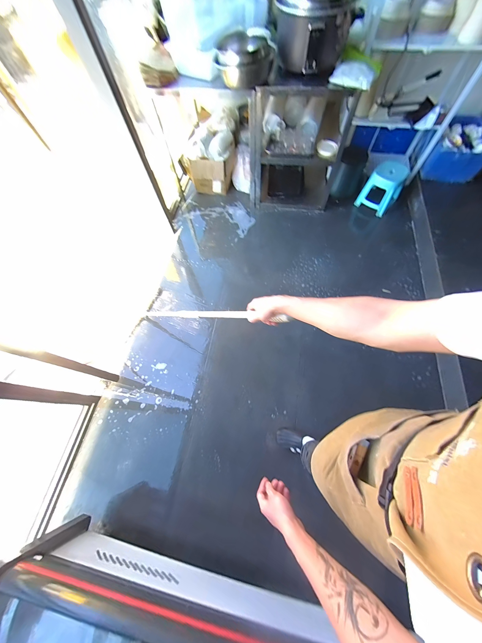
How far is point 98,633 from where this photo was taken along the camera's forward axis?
23.72 inches

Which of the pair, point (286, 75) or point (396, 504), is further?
point (286, 75)

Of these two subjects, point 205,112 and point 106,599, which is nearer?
point 106,599

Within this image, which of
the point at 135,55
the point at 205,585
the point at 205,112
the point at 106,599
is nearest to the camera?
the point at 106,599

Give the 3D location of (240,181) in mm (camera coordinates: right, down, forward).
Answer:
(-4, -1102, 1744)

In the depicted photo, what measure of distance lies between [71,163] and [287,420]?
195.1 cm

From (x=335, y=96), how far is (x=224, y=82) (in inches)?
34.69

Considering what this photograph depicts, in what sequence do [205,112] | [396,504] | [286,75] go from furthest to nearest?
1. [205,112]
2. [286,75]
3. [396,504]

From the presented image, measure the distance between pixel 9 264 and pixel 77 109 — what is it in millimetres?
887

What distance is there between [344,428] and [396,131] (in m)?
2.059

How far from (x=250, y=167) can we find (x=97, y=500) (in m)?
2.280

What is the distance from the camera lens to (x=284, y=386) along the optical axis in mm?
1352

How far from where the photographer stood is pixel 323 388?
4.429 ft

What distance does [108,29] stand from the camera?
1.478 m

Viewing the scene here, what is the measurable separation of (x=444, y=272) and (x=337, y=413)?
1.406 m

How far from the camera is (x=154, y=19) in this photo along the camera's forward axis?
118.2 cm

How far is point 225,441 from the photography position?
4.071 feet

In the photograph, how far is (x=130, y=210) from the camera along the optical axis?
159.0 centimetres

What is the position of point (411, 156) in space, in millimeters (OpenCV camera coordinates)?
(1311, -1267, 1704)

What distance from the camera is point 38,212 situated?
51.63 inches

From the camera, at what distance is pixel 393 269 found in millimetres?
1545

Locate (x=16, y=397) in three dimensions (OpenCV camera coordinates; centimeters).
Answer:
(-91.6, 30.9, 90.4)

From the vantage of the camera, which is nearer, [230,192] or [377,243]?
[377,243]
